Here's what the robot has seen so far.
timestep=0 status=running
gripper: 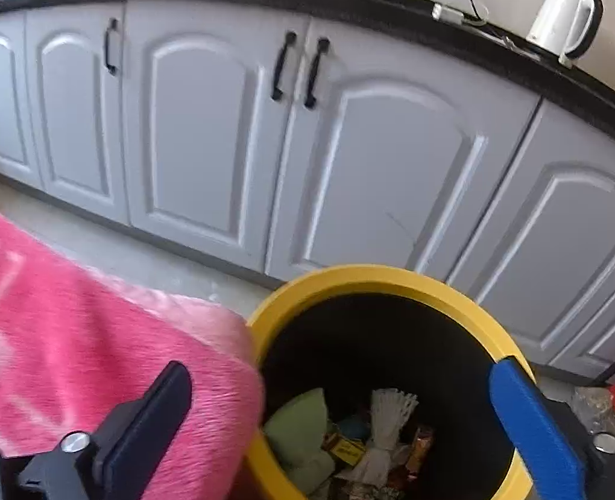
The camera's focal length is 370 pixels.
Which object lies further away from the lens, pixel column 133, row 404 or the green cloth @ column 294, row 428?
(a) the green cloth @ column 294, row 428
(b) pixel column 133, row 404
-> a
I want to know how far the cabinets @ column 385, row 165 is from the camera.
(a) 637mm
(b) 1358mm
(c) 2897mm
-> a
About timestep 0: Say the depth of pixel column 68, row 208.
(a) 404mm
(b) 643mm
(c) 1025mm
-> c
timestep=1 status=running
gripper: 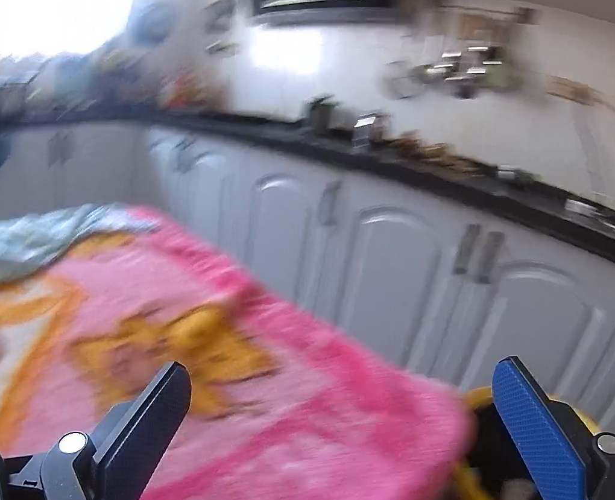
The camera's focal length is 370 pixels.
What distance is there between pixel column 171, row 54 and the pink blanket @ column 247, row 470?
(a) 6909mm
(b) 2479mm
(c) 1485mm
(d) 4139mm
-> b
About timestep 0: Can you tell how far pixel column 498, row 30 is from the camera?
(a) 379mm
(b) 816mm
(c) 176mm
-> b
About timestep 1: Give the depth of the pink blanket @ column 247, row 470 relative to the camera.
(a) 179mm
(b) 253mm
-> b
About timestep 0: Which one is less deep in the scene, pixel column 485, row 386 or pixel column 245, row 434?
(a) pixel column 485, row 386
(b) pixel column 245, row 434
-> b
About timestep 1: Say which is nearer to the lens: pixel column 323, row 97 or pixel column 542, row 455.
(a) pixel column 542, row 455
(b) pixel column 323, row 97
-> a
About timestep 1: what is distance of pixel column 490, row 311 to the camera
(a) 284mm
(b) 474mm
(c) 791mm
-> c
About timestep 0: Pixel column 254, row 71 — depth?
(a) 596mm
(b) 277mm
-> a
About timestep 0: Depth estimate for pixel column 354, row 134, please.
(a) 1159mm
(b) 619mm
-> b
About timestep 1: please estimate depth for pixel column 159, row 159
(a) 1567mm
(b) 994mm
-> a
